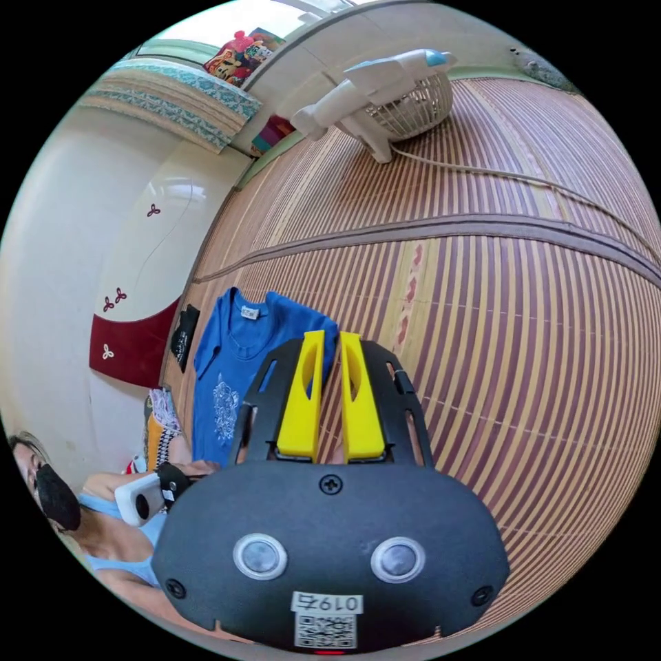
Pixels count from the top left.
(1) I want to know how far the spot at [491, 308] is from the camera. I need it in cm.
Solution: It's about 15.4 centimeters away.
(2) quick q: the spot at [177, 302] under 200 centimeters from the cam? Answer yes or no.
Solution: Yes
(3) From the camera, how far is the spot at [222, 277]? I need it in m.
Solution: About 0.835 meters.
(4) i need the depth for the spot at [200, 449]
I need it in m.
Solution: The depth is 0.610 meters.
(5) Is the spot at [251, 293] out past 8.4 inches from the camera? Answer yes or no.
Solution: Yes
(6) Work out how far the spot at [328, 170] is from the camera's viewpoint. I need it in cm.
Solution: It's roughly 44.4 centimeters from the lens.
